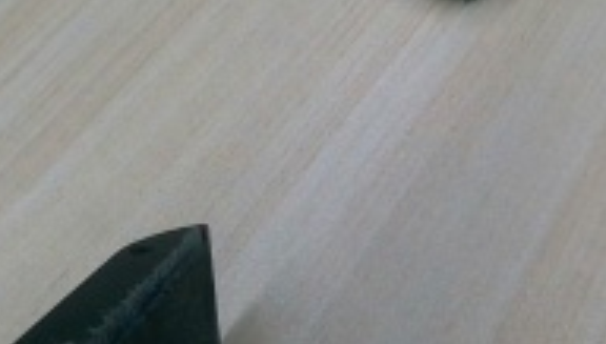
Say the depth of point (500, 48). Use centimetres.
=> 13.1 centimetres.
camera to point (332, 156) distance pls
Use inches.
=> 4.9 inches.
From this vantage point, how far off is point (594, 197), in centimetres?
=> 11.2 centimetres.
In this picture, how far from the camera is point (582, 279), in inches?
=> 4.1 inches.
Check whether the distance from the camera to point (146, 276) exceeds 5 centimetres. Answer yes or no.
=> Yes.
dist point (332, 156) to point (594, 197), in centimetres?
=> 4.6 centimetres.
